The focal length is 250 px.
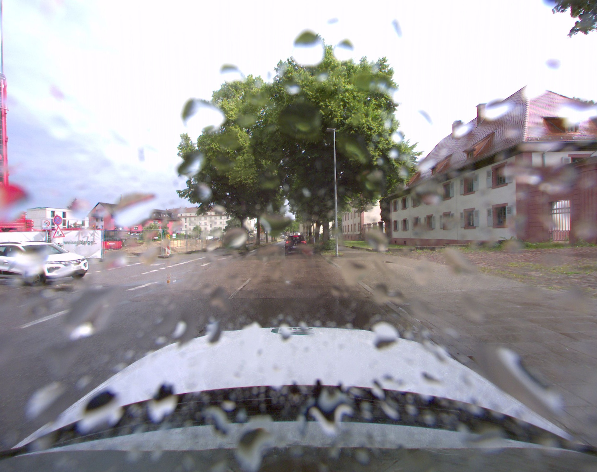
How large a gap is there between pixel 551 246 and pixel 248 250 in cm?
2281

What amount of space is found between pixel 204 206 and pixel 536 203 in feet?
88.4

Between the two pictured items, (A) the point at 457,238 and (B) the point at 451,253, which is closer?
(B) the point at 451,253

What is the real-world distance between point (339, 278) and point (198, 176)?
19.0 metres

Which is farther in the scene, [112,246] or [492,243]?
[112,246]

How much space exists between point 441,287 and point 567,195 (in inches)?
578

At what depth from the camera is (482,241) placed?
684 inches

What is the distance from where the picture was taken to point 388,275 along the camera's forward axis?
861 cm

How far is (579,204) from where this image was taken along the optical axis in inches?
565

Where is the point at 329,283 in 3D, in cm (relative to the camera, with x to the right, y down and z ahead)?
(92, 140, 769)

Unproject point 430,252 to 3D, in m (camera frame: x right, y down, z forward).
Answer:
(7.79, 0.98, 15.44)

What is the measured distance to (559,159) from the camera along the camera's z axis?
17.2 meters

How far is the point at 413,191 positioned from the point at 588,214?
63.2 ft

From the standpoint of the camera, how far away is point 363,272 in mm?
9488

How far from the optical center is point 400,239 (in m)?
37.0

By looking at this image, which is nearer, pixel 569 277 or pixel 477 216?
pixel 569 277

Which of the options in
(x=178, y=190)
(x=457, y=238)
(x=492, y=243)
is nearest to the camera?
(x=492, y=243)

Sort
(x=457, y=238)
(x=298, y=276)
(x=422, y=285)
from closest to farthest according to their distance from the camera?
(x=422, y=285)
(x=298, y=276)
(x=457, y=238)

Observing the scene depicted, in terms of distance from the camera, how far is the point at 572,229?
1481 cm

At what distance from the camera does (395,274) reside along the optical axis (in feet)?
29.4

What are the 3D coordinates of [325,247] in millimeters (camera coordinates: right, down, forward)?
(2231, 992, 21574)

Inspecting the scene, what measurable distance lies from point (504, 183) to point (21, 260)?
1060 inches

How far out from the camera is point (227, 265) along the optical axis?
12.6 meters
